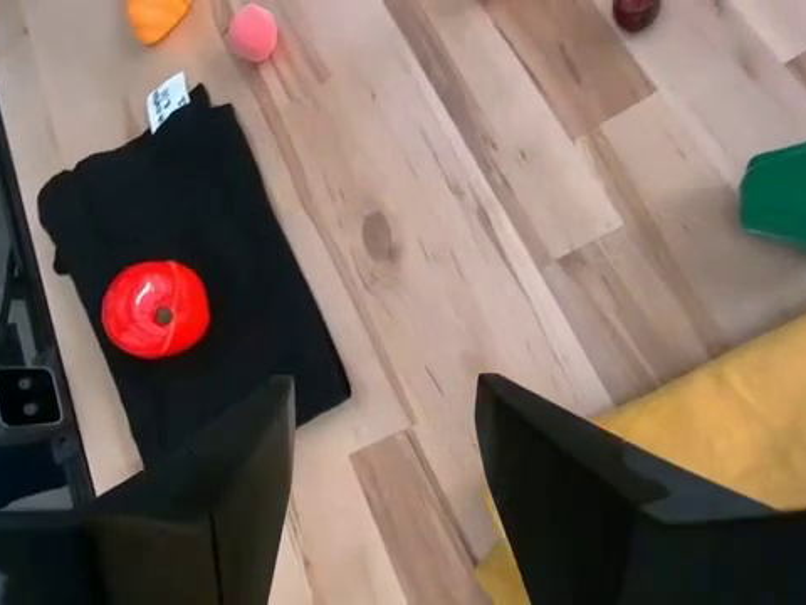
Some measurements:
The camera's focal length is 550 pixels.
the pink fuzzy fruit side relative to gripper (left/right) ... Left.
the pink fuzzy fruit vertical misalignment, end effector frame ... 98 millimeters up.
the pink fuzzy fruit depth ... 336 millimeters.
